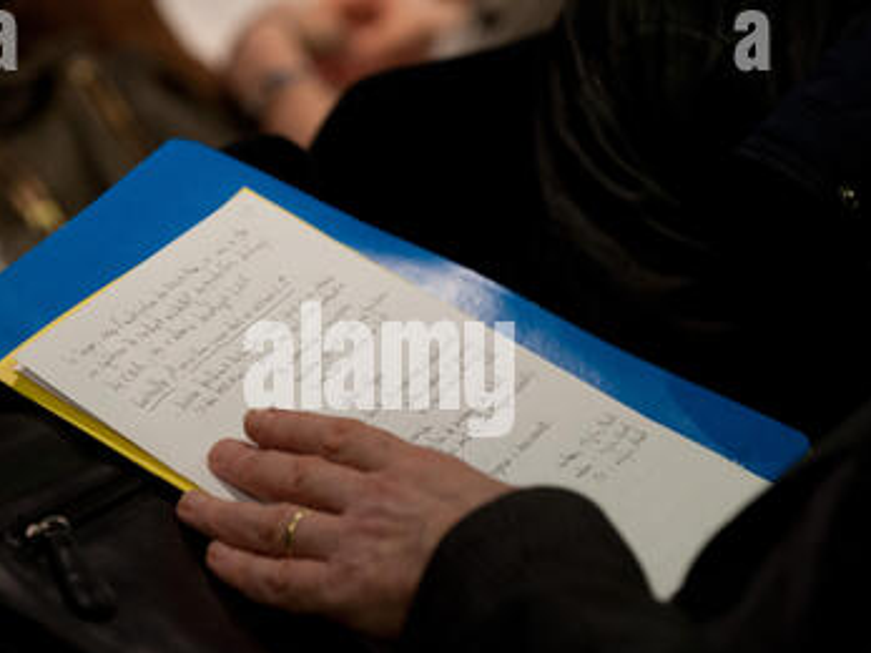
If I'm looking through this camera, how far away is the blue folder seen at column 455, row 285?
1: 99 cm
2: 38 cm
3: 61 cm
3
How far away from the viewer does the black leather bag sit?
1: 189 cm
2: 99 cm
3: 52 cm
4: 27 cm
3
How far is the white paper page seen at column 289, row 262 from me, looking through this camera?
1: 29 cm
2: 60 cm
2
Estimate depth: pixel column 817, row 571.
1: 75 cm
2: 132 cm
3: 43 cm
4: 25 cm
3
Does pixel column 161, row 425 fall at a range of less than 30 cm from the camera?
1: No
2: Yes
1
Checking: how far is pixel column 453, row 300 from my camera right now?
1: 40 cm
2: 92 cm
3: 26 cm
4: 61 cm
4
